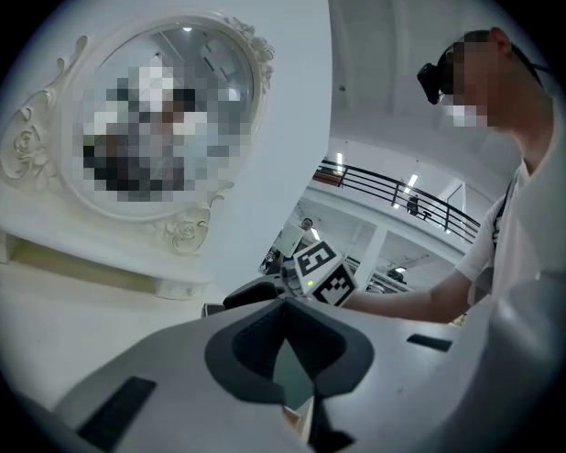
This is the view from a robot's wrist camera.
(1) What distance separates pixel <185, 155> from the camera? I need it in centimetres. Answer in a sentence.
Solution: In this image, the depth of pixel <185, 155> is roughly 33 cm.
(2) Let me know how far beyond pixel <293, 169> pixel <360, 208> sits along the viewing direction. I need it in centimetres. Answer in a sentence.
Solution: The extra depth of pixel <360, 208> over pixel <293, 169> is 180 cm.
(3) closest to cam between pixel <364, 220> and pixel <385, 264>? Answer in a sentence.
Solution: Weighing pixel <364, 220> against pixel <385, 264> for camera distance, the nearer is pixel <364, 220>.
(4) How far away from the viewer does pixel <265, 349> sit? I need it in centimetres. Answer in a sentence.
Solution: Along the camera's viewing axis, pixel <265, 349> is 7 cm out.
